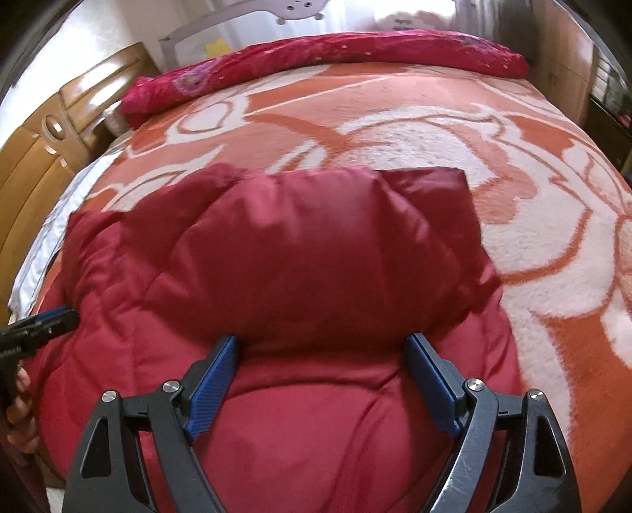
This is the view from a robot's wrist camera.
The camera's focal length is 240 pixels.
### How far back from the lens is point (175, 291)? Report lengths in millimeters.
About 114 mm.

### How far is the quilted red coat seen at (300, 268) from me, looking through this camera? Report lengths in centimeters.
It's roughly 10.4 cm from the lens.

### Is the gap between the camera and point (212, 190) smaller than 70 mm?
nope

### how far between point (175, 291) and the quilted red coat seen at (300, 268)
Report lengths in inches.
I get 2.8 in.

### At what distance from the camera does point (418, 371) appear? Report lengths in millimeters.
Estimated at 92 mm.

